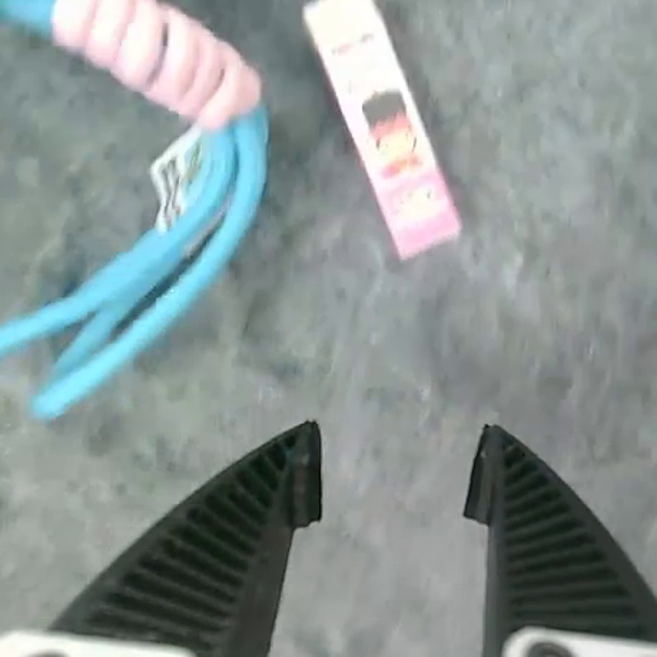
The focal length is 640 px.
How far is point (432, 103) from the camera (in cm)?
16.6
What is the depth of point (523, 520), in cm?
10.3
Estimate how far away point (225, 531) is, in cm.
9.9
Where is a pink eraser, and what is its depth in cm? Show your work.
Location: (348, 29)
Edges: (351, 133), (416, 107)
Size in the image = sqrt((416 - 351)**2 + (133 - 107)**2) = 70 px
True size ~ 1.7 cm
Depth = focal length * true size / size in the image = 640 * 1.7 / 70 = 15.5 cm
